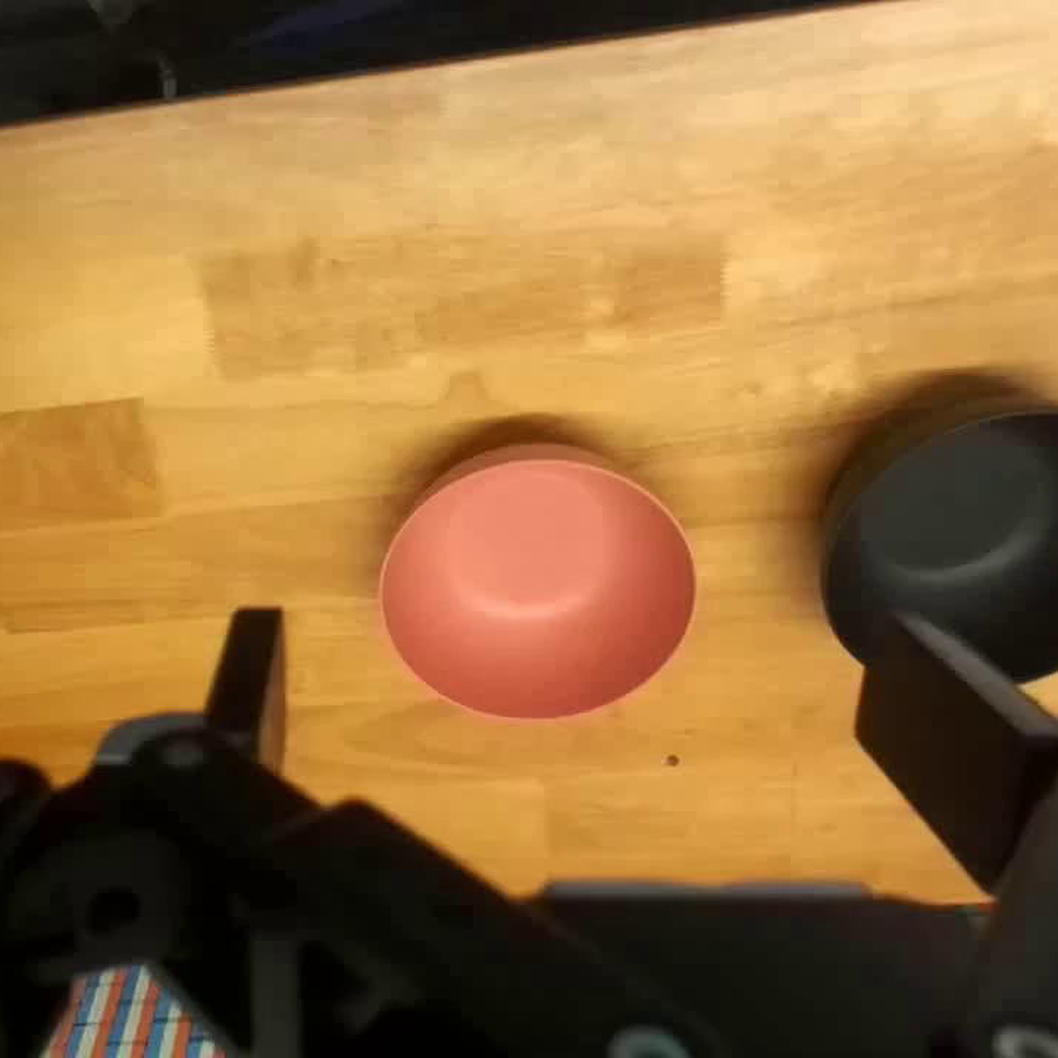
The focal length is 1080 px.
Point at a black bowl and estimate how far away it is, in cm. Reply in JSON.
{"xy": [1004, 512], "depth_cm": 60.5}
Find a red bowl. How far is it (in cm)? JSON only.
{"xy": [540, 560], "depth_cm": 64.6}
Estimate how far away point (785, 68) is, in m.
0.502
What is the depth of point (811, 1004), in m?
0.083
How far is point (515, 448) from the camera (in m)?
0.588
